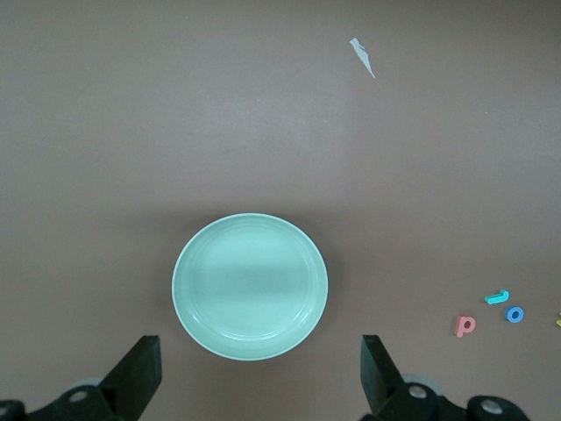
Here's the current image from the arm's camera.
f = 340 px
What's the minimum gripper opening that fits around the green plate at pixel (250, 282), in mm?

197 mm

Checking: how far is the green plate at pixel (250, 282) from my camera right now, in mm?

It's about 453 mm away.

